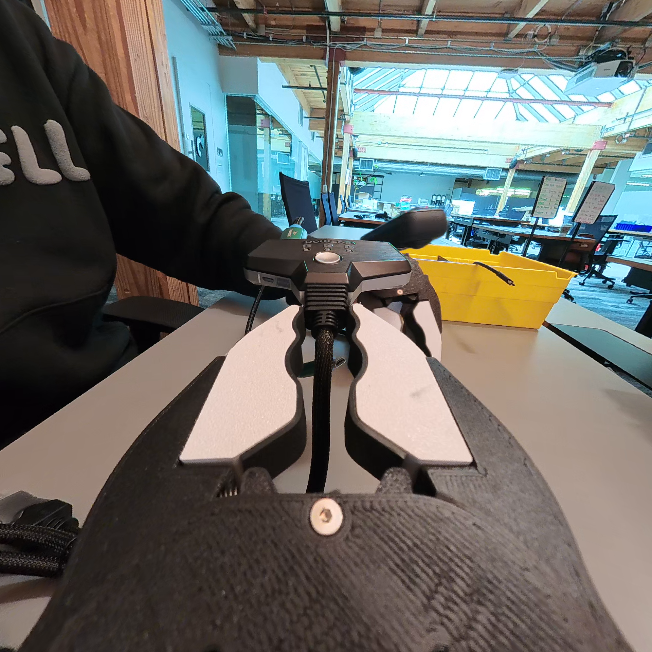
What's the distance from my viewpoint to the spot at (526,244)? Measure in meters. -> 2.458 meters.
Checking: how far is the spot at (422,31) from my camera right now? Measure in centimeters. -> 383.6 centimeters.
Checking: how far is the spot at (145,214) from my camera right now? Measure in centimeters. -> 35.4 centimeters.
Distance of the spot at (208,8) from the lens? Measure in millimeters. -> 3652 millimeters.
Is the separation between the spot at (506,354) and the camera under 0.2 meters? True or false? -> False.
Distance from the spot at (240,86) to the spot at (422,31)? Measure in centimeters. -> 285.6 centimeters.
